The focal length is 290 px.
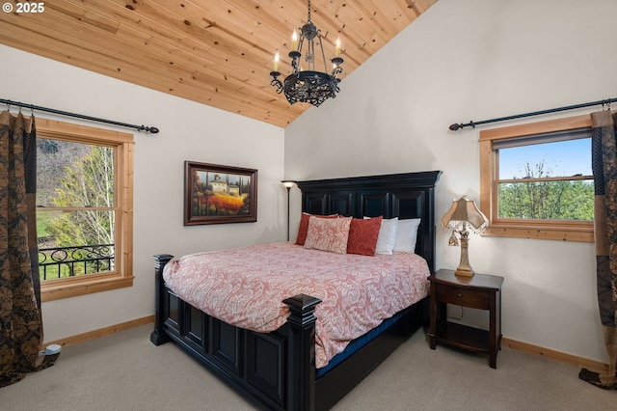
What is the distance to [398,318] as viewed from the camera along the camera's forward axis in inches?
99.8

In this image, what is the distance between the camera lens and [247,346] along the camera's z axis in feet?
6.25

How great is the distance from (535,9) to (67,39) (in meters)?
4.22

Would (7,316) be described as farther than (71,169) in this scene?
No

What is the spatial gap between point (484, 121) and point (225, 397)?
3320 mm

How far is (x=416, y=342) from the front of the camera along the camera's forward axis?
9.18 feet

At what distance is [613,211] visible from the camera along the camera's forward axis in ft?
7.13

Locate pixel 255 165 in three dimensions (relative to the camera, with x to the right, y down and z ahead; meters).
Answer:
(-0.81, -0.61, 4.39)

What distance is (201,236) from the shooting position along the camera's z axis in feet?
12.3

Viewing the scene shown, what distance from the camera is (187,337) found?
247 centimetres

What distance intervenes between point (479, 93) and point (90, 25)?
366 cm

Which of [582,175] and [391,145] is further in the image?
[391,145]

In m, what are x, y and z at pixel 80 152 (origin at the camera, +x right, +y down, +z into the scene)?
(-2.34, -0.54, 2.94)

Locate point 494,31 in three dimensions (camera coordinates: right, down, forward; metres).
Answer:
(1.86, -1.74, 2.87)

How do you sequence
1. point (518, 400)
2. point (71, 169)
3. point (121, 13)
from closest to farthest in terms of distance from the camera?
point (518, 400) < point (121, 13) < point (71, 169)

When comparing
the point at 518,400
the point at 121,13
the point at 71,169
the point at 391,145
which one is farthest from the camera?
the point at 391,145

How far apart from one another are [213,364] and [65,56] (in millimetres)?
3008

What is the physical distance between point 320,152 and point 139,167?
2400 mm

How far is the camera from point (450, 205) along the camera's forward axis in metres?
3.10

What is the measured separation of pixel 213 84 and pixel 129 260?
2.23 m

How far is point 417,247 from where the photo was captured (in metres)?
3.19

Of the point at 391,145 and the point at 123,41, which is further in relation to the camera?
the point at 391,145

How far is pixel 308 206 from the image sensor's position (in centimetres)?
428
